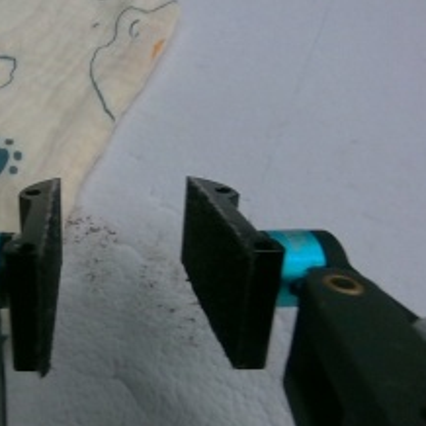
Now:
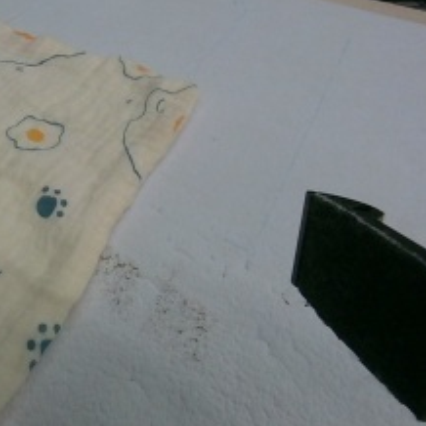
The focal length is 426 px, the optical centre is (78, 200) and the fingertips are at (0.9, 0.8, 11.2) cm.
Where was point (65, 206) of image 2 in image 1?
[20, 159]
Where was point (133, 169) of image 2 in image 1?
[104, 107]
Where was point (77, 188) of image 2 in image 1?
[34, 136]
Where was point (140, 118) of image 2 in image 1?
[110, 45]
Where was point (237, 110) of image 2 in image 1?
[227, 29]
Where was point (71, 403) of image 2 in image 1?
[38, 416]
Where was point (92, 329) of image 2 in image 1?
[62, 315]
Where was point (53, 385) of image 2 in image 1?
[13, 393]
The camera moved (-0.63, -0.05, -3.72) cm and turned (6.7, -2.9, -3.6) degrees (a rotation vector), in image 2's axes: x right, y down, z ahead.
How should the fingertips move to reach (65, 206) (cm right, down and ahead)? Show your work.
Match in image 1: (20, 159)
Lens distortion: small
Corrected for the turn = (20, 159) rotated by (-6.7, 2.9, 3.6) degrees = (43, 206)
Parallax in x = 43 - 65 = -22 px
Pixels from centre = 43 - 78 = -35 px
Depth = (focal length * move right - pixels from centre * move ahead) / parallax = (426 * (-0.63) - (-35) * (-3.72)) / (-22) = (-268.38 - 130.2) / (-22) = -398.58 / (-22) = 18.1 cm
Right of the camera = (x - centre x) * depth / focal length = (65 - 78) * 18.1 / 426 = -0.6 cm
Down from the camera = (y - centre y) * depth / focal length = (206 - 200) * 18.1 / 426 = 0.3 cm
From the fingertips = (right, down, depth) - fingertips = (-0.6, 0.3, 18.1) - (0.9, 0.8, 11.2) = (-1.5, -0.5, 6.9) cm
Between the fingers? no
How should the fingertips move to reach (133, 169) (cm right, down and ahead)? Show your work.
Match in image 1: (104, 107)
Lens distortion: small
Corrected for the turn = (104, 107) rotated by (-6.7, 2.9, 3.6) degrees = (129, 160)
Parallax in y = 160 - 169 = -9 px, too small to triangulate
Depth by eye: about 20.2 cm
Right of the camera = (x - centre x) * depth / focal length = (133 - 78) * 20.2 / 426 = 2.6 cm
Down from the camera = (y - centre y) * depth / focal length = (169 - 200) * 20.2 / 426 = -1.5 cm
From the fingertips = (right, down, depth) - fingertips = (2.6, -1.5, 20.2) - (0.9, 0.8, 11.2) = (1.7, -2.3, 9.0) cm
Between the fingers? no
